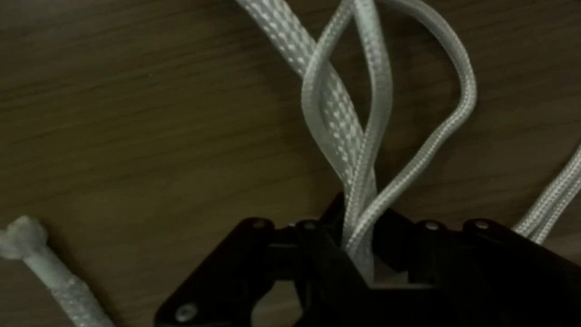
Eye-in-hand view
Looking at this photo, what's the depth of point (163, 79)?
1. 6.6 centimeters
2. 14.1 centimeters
2

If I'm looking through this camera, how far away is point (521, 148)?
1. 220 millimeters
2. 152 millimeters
2

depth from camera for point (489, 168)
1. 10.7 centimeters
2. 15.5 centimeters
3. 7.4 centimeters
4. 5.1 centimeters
2

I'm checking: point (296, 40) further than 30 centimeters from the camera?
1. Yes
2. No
2

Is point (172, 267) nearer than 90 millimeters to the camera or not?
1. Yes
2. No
2

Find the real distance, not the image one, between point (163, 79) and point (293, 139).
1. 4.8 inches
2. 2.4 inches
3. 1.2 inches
2

